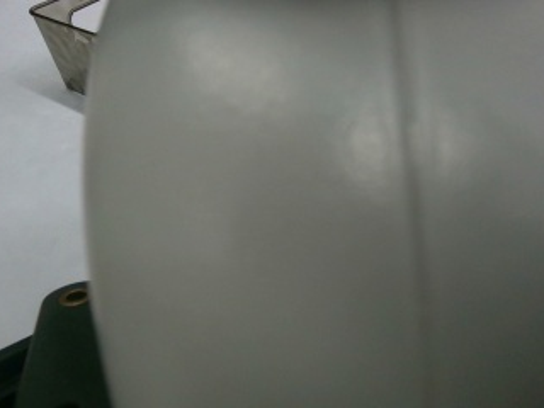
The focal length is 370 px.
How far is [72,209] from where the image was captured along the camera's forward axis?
266 millimetres

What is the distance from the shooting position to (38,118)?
0.33 metres

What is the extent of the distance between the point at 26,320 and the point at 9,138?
184mm

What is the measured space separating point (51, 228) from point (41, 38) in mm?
302

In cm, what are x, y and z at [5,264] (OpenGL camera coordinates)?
(-17.6, -4.0, -23.6)

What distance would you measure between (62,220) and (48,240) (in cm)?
1.8

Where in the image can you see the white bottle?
[339,204]

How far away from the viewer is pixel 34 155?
0.30 m

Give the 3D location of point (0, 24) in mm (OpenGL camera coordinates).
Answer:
(-342, 227, -448)

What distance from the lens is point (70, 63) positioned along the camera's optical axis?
1.077ft

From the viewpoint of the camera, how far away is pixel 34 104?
0.35 meters

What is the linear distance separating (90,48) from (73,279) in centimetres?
18.9

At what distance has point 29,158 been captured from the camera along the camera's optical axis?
0.30m

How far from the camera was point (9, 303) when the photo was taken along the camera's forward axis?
0.718 ft

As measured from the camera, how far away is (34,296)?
8.75 inches
